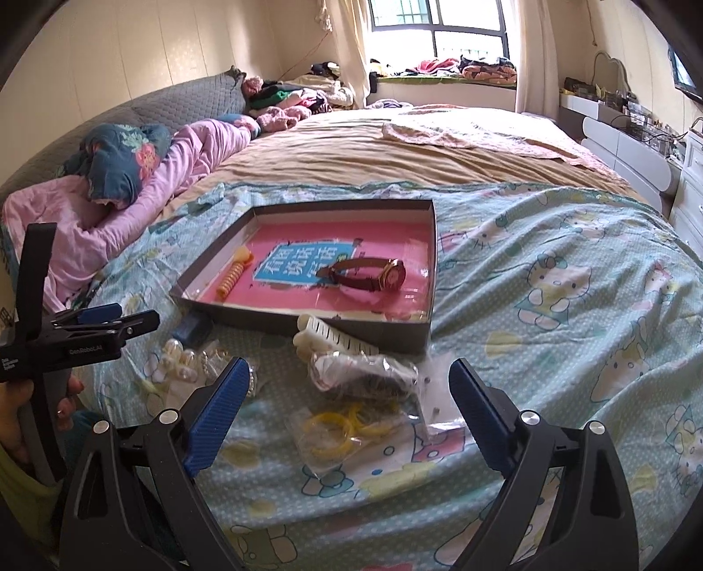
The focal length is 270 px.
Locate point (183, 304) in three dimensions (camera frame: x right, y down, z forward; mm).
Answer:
(-195, 18, 276)

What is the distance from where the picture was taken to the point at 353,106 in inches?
80.90

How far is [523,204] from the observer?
0.341 metres

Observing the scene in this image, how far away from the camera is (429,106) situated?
1.257 m

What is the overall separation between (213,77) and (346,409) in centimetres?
239.0

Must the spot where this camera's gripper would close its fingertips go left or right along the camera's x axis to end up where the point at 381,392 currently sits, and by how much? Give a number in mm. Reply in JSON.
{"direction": "right", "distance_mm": 21}

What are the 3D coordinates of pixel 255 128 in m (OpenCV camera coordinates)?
(-0.529, -0.915, 1.277)

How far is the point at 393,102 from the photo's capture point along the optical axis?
6.800 ft

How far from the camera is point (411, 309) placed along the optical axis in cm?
25.7

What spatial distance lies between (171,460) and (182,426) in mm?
17

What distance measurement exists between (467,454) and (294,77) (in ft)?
10.279

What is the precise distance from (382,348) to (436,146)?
65.7cm

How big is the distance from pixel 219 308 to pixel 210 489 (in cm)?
17.5

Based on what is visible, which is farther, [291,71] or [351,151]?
[291,71]

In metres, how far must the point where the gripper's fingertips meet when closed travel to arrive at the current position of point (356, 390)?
0.057

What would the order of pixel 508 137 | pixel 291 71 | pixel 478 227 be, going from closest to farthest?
pixel 478 227, pixel 508 137, pixel 291 71

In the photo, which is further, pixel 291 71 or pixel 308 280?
pixel 291 71

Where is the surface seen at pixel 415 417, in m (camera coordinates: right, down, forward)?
(0.049, 0.094, 0.178)

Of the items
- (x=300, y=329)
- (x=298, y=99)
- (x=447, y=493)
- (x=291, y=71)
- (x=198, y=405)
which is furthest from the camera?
(x=291, y=71)

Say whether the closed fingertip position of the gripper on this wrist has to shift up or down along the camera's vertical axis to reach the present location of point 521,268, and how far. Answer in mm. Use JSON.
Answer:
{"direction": "up", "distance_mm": 59}

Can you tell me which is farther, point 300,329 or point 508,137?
point 508,137

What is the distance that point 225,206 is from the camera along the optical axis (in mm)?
582

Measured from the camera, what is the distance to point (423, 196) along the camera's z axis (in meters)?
0.420

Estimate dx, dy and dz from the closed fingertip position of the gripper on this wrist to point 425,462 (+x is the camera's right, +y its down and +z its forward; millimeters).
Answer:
(49, 77, 16)

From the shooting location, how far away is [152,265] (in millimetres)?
431

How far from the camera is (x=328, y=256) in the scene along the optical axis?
339mm

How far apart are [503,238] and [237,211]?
19.11 inches
